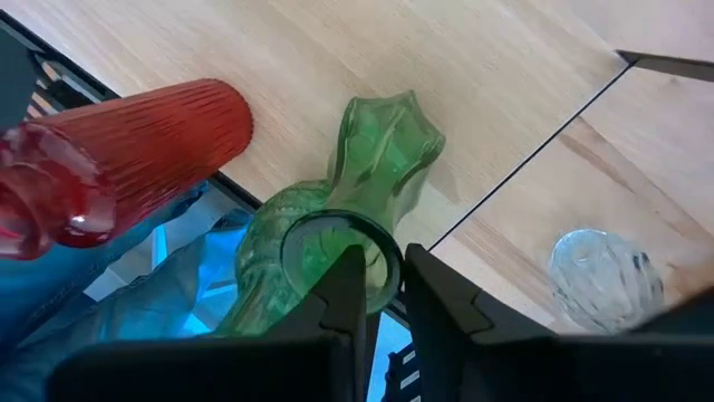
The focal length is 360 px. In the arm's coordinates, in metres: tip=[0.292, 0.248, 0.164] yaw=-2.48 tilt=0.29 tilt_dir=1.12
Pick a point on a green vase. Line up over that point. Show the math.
Green vase: at (391, 141)
Spot straight below the gripper: (390, 259)
Gap right in the picture ≈ -0.010 m
Gap up in the picture ≈ 0.022 m
Picture right, in the arm's axes = (cos(yaw), sin(yaw)) = (cos(-2.48), sin(-2.48)) = (-0.789, -0.614)
Picture up, in the arm's axes = (-sin(yaw), cos(yaw)) = (0.614, -0.789)
Move = gap right · picture right + gap up · picture up = -0.010 · (-0.789, -0.614) + 0.022 · (0.614, -0.789) = (0.021, -0.011) m
Goal = tip + move = (0.292, 0.248) + (0.021, -0.011) = (0.313, 0.237) m
Length of the move = √(0.021² + (-0.011)²) = 0.024 m
Lined up before moving (within 0.02 m)? 0.024 ≥ 0.02, so no
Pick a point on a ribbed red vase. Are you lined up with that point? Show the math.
Ribbed red vase: at (100, 161)
Spot straight below the gripper: (390, 259)
Gap right in the picture ≈ -0.106 m
Gap up in the picture ≈ 0.020 m
Picture right, in the arm's axes = (cos(yaw), sin(yaw)) = (cos(-2.48), sin(-2.48)) = (-0.789, -0.614)
Picture up, in the arm's axes = (-sin(yaw), cos(yaw)) = (0.614, -0.789)
Move = gap right · picture right + gap up · picture up = -0.106 · (-0.789, -0.614) + 0.020 · (0.614, -0.789) = (0.096, 0.049) m
Goal = tip + move = (0.292, 0.248) + (0.096, 0.049) = (0.388, 0.297) m
Length of the move = √(0.096² + 0.049²) = 0.108 m
Lined up (within 0.02 m)? 0.108 ≥ 0.02, so no
